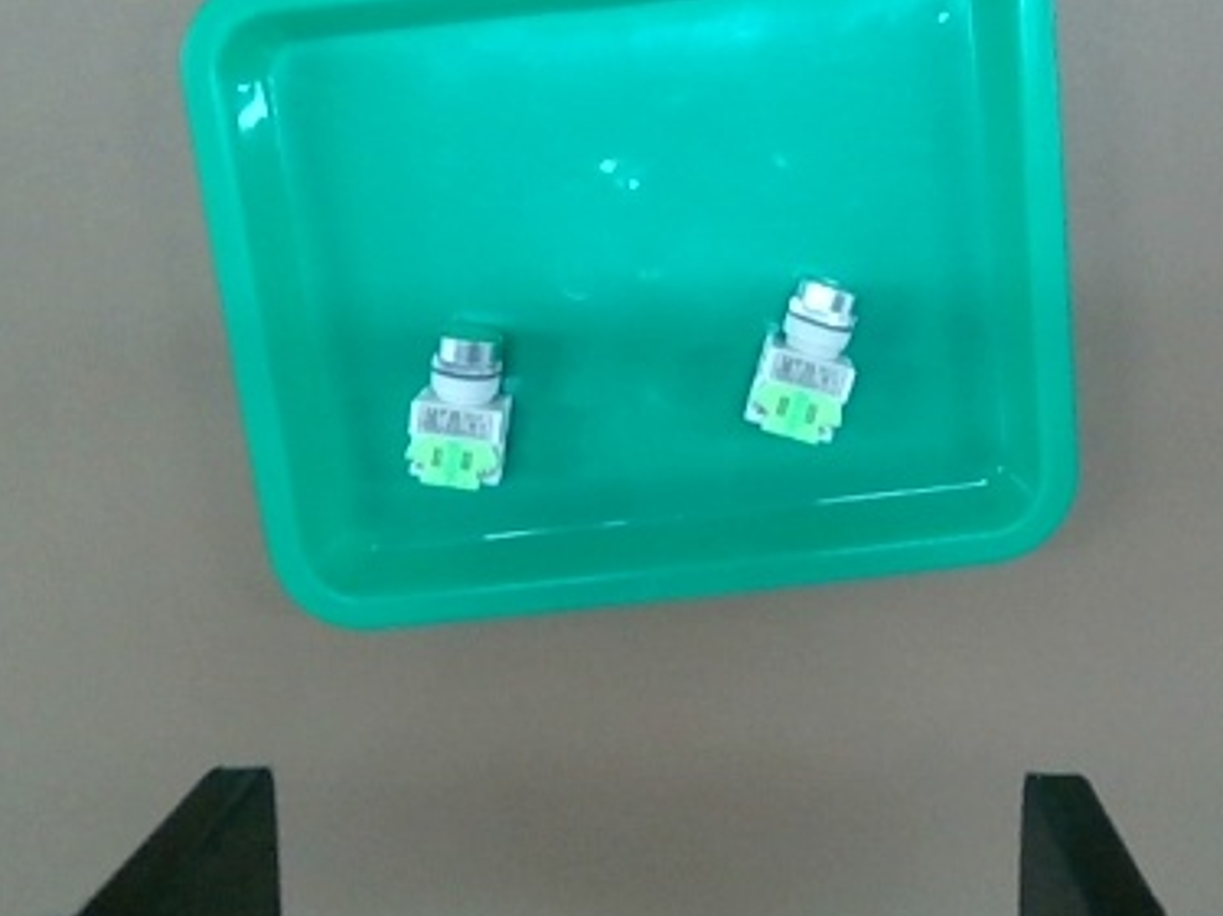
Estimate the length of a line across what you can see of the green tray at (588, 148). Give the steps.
True size ≈ 32.8 cm
Opposite edges: (227, 310), (1064, 223)
Size in pixels = sqrt((1064 - 227)^2 + (310 - 223)^2) = 842 px
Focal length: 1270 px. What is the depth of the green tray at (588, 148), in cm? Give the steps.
Distance from the camera = focal length * true size / size in pixels = 1270 * 32.8 / 842 = 49.5 cm
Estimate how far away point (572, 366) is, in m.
0.530
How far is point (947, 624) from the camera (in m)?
0.559
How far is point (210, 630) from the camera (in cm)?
54.6
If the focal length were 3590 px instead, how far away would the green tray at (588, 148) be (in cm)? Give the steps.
Distance from the camera = focal length * true size / size in pixels = 3590 * 32.8 / 842 = 139.8 cm
